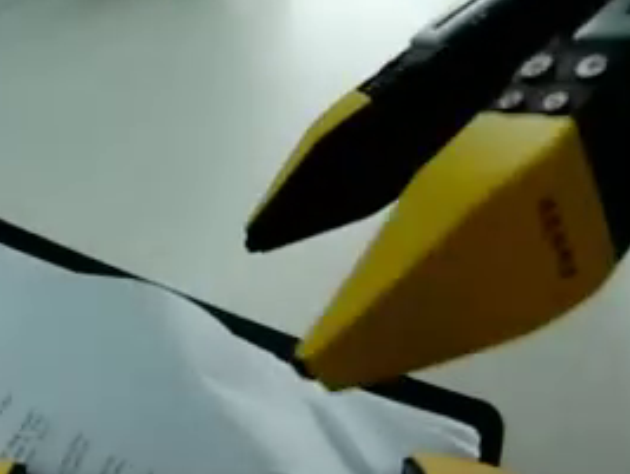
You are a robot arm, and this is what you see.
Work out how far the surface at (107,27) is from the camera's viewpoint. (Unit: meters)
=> 0.377
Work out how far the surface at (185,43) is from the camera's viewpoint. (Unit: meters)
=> 0.355
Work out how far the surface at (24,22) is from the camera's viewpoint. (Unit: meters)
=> 0.389
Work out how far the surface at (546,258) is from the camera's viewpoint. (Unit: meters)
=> 0.055
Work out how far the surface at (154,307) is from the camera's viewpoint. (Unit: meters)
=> 0.151
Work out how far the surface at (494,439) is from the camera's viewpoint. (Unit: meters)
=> 0.145
